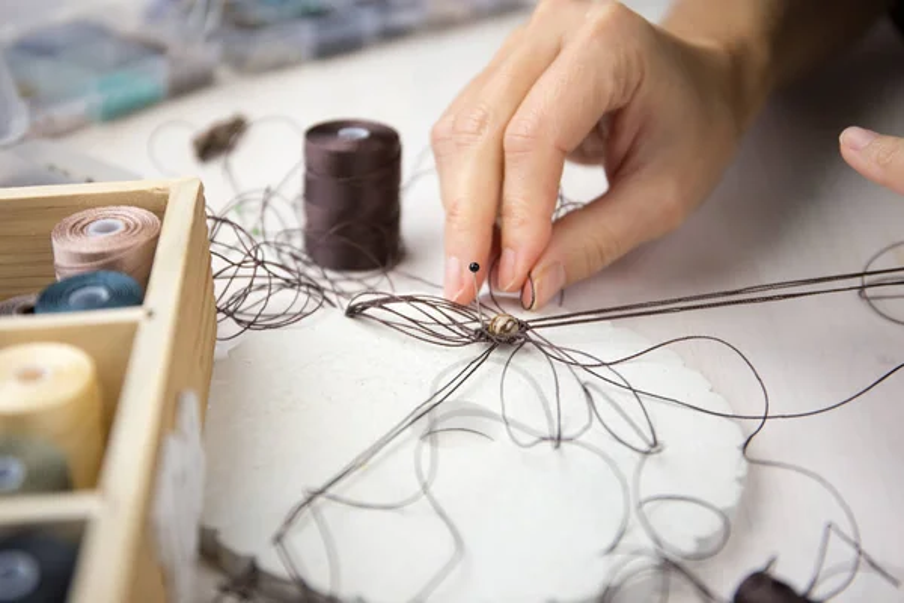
the macrame knot real width: 1.0 centimetres.
breadth of the spool of thread in background near column 353, row 195: 3.6 centimetres.
the macrame knot longest dimension: 1.7 centimetres.
true length of the spool of thread in background near column 353, row 195: 5.7 centimetres.
point-to-point distance the blue thread spool near column 91, row 293–the macrame knot near column 503, row 329: 14.1 centimetres.
